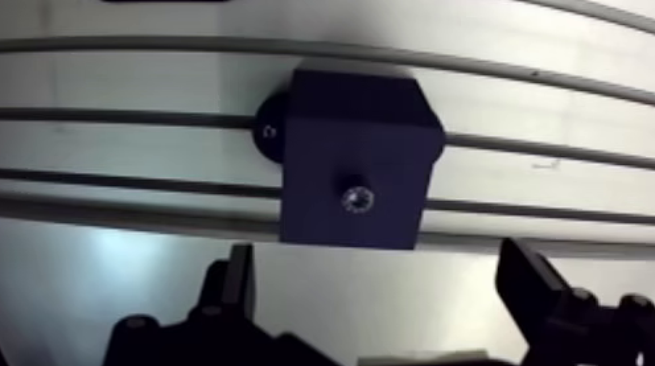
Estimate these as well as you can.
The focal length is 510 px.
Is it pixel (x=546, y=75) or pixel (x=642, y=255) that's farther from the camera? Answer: pixel (x=642, y=255)
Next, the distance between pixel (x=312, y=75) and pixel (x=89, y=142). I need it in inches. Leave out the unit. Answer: 6.2
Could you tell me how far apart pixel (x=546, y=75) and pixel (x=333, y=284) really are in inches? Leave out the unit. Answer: 8.3
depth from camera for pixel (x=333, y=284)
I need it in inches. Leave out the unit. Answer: 14.6
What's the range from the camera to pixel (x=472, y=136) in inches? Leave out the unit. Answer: 12.7
